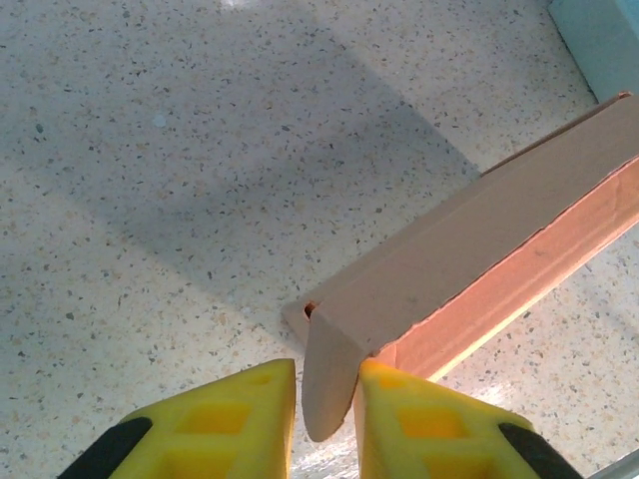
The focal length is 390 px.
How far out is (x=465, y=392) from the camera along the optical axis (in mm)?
221

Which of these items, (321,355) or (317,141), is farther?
(317,141)

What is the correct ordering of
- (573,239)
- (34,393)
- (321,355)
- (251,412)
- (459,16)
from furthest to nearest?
(459,16) → (34,393) → (573,239) → (321,355) → (251,412)

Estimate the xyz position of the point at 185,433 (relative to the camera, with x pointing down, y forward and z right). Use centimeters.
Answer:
(3.1, 6.1, -2.1)

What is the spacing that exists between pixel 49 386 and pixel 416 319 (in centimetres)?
19.5

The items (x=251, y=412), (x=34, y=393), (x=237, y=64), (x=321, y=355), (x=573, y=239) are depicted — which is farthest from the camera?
(x=237, y=64)

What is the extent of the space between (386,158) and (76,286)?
0.620 ft

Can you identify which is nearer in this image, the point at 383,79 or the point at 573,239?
the point at 573,239

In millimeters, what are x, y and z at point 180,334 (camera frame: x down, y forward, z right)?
(51, 205, -74)

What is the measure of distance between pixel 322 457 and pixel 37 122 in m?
0.241

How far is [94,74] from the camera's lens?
22.3cm

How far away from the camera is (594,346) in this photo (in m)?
0.237

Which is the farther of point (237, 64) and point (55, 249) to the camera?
point (237, 64)

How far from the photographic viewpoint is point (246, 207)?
0.729 feet

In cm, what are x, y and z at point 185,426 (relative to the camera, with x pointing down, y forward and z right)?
(3.1, 6.4, -2.2)

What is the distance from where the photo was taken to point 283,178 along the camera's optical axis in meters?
0.228

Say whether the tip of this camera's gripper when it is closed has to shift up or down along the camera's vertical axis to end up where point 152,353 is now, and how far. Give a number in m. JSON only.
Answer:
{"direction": "down", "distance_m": 0.026}

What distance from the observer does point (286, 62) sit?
0.791ft

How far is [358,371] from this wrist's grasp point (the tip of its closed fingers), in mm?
11

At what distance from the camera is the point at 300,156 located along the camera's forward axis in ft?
0.761

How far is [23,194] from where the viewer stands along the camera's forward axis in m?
0.206

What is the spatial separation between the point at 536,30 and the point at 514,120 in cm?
7.4

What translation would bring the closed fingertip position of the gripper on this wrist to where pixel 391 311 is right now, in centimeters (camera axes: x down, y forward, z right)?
(-1.6, 0.4, 1.7)

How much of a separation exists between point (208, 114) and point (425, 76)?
5.57 inches

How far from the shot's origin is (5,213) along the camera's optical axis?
0.668 ft

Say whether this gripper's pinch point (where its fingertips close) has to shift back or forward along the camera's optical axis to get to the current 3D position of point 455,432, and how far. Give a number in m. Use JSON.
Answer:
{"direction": "back", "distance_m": 0.027}

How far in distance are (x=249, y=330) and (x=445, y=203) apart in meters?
0.139
